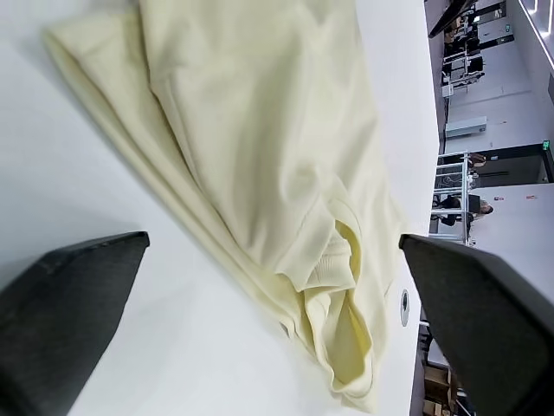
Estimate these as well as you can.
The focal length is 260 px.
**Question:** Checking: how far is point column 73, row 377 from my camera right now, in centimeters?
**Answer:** 6 centimeters, roughly.

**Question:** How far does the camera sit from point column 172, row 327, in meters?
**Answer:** That's 0.11 meters.

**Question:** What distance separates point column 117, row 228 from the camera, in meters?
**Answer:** 0.09 meters or so.

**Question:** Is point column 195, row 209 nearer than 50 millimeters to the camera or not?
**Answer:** No.

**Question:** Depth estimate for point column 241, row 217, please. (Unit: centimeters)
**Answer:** About 12 centimeters.

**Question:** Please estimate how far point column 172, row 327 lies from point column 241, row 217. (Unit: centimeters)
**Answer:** My estimate is 6 centimeters.

